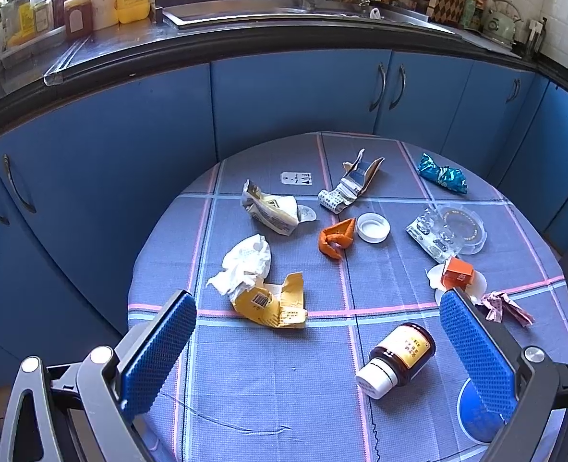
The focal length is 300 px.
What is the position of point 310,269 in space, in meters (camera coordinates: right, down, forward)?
(0.028, 0.042, 0.319)

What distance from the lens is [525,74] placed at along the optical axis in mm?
803

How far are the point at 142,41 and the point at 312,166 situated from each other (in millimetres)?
328

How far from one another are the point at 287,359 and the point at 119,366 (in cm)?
20.4

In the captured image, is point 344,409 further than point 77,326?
No

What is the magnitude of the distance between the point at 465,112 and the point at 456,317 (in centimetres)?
96.4

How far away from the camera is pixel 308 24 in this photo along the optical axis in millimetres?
402

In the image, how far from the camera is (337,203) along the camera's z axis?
36.3cm

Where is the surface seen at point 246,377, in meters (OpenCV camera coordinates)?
(-0.036, 0.130, 0.240)

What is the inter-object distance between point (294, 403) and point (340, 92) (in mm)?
516

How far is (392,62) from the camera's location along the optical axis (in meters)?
0.517

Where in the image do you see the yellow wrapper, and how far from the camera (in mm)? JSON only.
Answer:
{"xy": [271, 303], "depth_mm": 271}

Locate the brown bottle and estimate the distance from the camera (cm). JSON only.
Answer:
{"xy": [398, 358], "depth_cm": 21.1}

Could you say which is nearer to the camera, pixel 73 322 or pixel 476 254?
pixel 476 254

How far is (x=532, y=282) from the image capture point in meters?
0.299

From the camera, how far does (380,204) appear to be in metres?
0.389

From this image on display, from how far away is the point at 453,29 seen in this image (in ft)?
2.769

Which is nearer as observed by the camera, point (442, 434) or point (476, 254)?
point (442, 434)

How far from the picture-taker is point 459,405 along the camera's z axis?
212 mm
